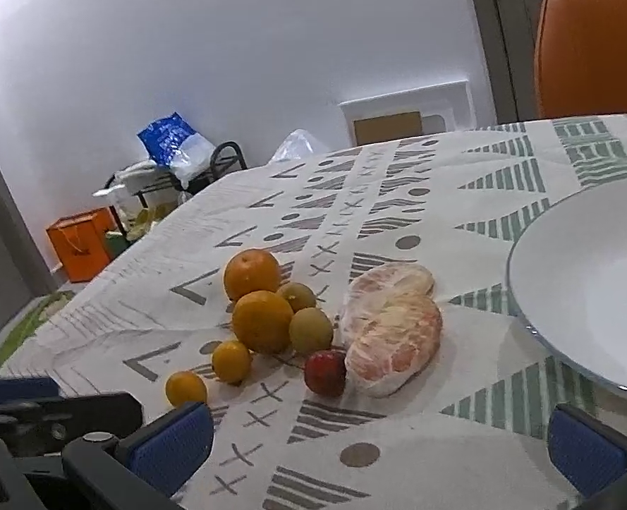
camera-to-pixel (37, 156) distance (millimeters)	2444
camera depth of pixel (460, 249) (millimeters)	346
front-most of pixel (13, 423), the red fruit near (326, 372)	pixel (13, 423)
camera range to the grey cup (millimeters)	Grey cup not found.
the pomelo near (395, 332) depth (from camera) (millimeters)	263
